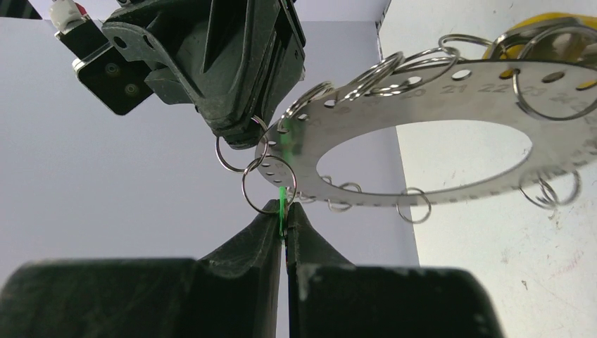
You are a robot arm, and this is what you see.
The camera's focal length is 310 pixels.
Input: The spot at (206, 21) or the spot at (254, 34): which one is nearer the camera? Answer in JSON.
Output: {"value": "spot at (254, 34)"}
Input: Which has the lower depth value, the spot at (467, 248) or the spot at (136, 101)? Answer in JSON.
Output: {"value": "spot at (136, 101)"}
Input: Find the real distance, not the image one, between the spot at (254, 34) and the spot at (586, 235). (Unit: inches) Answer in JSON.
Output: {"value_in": 14.1}
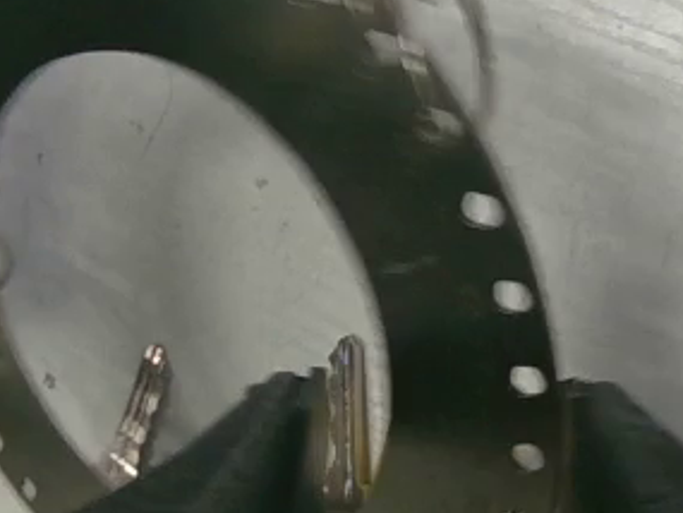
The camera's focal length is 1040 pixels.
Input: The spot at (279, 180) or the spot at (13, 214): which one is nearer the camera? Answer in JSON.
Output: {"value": "spot at (279, 180)"}
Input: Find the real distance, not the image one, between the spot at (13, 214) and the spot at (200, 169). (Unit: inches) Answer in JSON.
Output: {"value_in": 2.3}
